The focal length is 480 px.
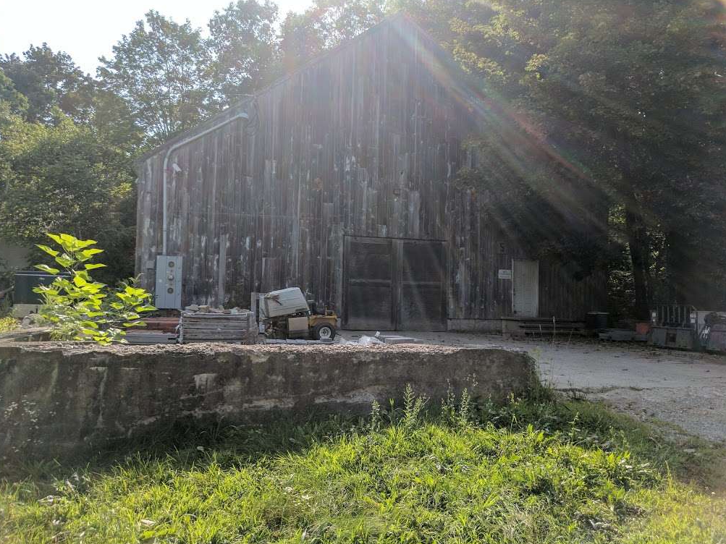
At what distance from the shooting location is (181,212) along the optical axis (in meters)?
11.6

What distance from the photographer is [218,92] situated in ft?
88.6

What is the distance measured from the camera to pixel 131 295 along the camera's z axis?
4201 mm

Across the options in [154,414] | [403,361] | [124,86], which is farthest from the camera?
[124,86]

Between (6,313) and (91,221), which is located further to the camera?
(91,221)

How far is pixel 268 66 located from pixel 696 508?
2770 cm

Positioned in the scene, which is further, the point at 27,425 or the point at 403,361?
the point at 403,361

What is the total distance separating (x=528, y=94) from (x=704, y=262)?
20.5 ft

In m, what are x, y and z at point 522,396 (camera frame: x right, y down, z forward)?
(1.48, 1.15, 4.48)

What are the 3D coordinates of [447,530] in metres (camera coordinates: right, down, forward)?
(0.43, 1.31, 2.46)

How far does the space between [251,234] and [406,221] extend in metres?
4.37

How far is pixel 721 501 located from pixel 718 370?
668 cm

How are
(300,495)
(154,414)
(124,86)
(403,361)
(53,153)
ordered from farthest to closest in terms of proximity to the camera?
(124,86), (53,153), (403,361), (154,414), (300,495)

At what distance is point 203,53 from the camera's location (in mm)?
27832

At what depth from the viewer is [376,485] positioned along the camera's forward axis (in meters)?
2.88

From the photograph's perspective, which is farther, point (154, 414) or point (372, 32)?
point (372, 32)

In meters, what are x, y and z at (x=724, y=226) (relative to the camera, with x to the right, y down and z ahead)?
(8.29, -1.04, 11.12)

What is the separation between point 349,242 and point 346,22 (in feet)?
59.1

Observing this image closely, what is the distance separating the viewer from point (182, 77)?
2755cm

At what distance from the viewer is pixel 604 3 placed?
423 inches

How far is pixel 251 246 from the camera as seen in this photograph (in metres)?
12.1

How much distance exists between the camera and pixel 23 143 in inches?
744

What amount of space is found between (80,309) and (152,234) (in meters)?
7.91
